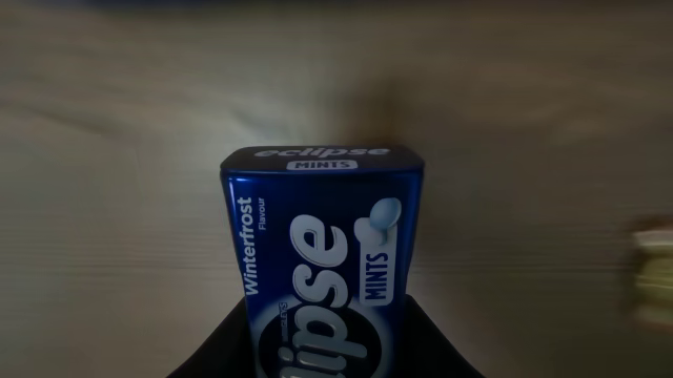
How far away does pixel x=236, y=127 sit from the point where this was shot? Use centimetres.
Its depth is about 19.0 cm.
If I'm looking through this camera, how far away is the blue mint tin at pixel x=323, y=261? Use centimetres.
6.6 cm.
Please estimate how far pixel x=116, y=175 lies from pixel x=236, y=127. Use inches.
Close to 3.0 in.
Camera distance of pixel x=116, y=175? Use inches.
Estimated at 7.7 in.
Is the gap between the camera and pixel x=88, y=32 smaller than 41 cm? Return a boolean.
true
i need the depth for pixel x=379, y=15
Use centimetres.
The camera is 18.0 cm from pixel x=379, y=15.
